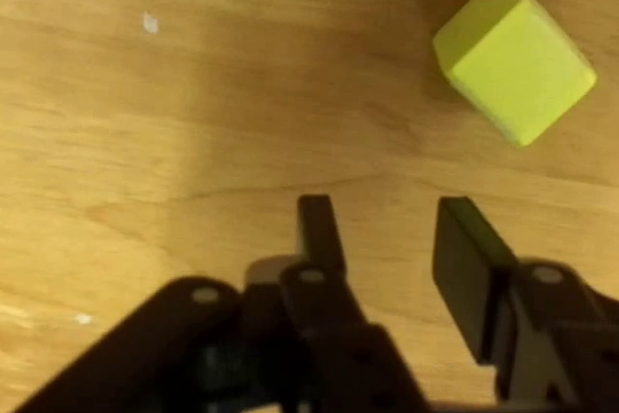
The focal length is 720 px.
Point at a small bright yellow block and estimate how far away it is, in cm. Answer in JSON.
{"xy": [514, 64], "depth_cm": 19.3}
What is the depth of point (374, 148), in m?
0.234
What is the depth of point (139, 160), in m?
0.231
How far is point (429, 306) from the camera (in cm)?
26.0
